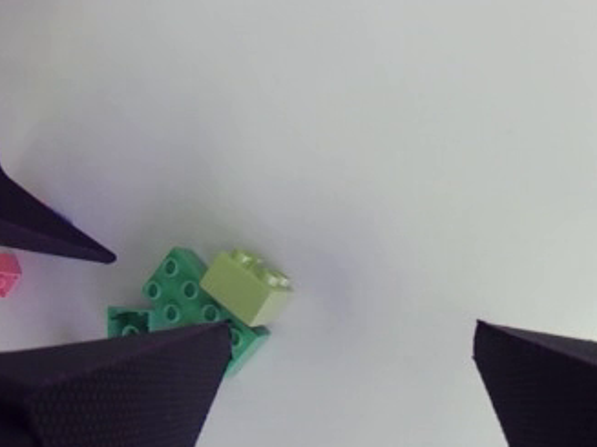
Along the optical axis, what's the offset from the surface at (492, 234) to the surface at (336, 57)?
by 1.5 in
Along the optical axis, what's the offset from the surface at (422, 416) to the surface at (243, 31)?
by 2.5 in
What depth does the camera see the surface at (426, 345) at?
Roughly 7.1 in from the viewpoint.
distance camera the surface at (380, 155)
About 7.9 in.
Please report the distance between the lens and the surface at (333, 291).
About 7.7 in.
